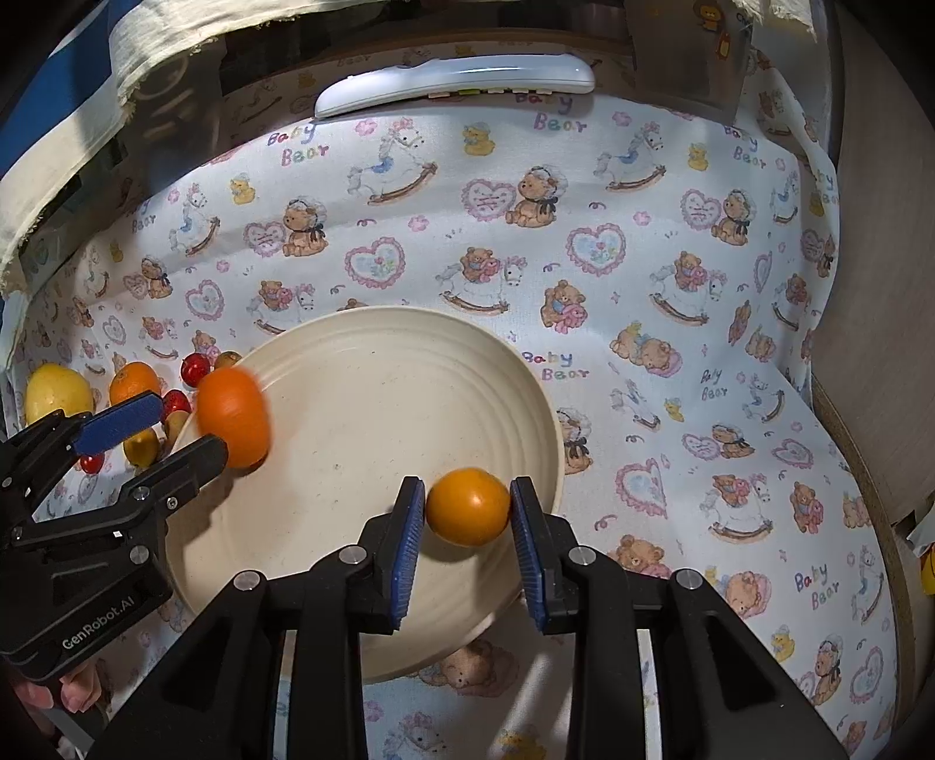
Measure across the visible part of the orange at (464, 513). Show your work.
Physical span ~ 2.5 cm
Edge pixels: (454, 543), (482, 469)
Span in pixels = sqrt((482 - 454)**2 + (543 - 469)**2) = 79 px
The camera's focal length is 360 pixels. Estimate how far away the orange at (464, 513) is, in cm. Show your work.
Distance from the camera = focal length * physical span / span in pixels = 360 * 2.5 / 79 = 11.4 cm
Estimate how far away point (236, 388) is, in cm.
14.2
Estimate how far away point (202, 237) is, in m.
0.162
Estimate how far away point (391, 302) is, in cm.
21.5
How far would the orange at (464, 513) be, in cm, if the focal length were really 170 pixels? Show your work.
Distance from the camera = focal length * physical span / span in pixels = 170 * 2.5 / 79 = 5.4 cm
